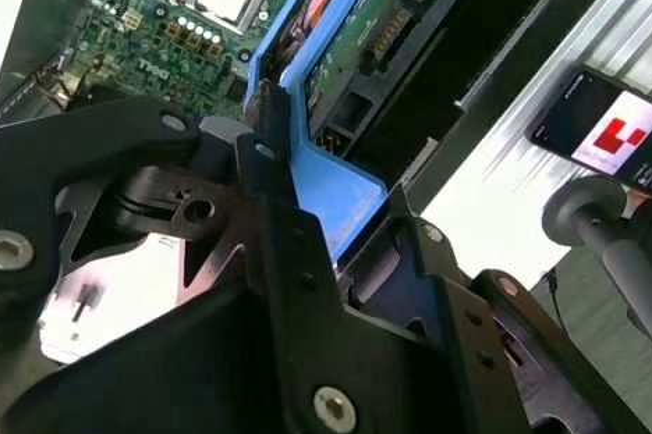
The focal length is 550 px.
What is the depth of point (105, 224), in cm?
10.6
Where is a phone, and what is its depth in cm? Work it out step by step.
Location: (598, 124)
Edge pixels: (600, 173), (641, 94)
Size in the image = sqrt((641 - 600)^2 + (173 - 94)^2) = 89 px
Real size ≈ 7.9 cm
Depth = focal length * real size / size in the image = 550 * 7.9 / 89 = 48.8 cm
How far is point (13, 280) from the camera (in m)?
0.067
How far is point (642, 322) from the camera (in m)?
0.474
